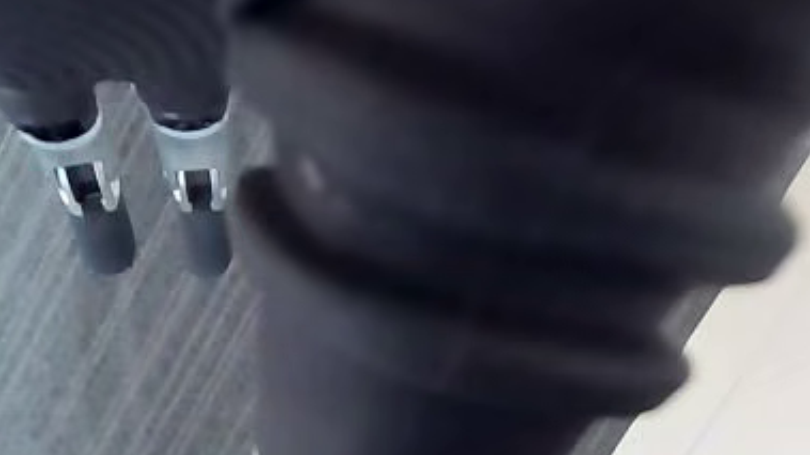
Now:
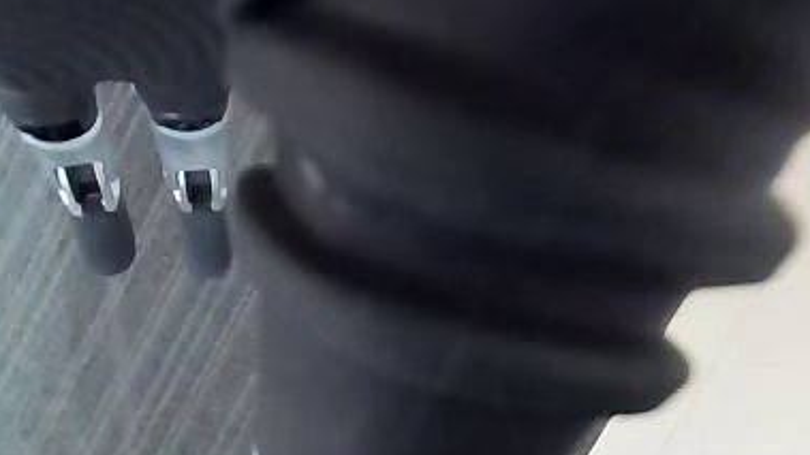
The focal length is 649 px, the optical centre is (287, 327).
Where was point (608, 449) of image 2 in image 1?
out of view
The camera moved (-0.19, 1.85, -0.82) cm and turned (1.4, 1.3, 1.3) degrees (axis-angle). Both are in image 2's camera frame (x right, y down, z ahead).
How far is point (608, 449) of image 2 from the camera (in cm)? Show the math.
Match in image 1: out of view, so can't triangulate
Depth ≈ 59.9 cm
